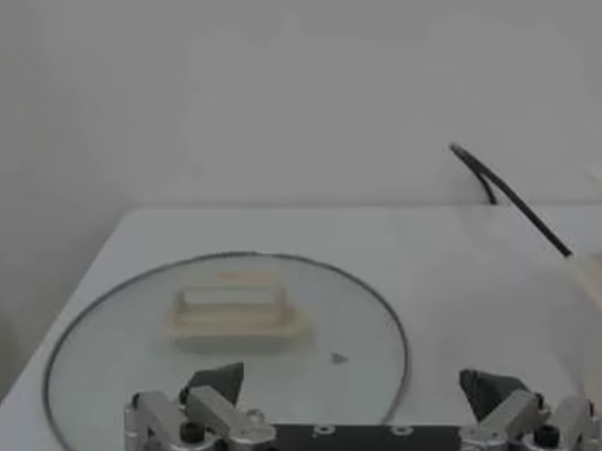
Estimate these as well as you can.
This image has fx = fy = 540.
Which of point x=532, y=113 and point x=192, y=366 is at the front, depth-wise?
Of point x=192, y=366 and point x=532, y=113, the one nearer the lens is point x=192, y=366.

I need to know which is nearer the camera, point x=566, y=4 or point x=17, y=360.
Of point x=566, y=4 and point x=17, y=360, the one in front from the camera's view is point x=566, y=4.

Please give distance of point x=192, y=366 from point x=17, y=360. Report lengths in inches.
distance from point x=192, y=366 to point x=17, y=360 is roughly 19.6 inches

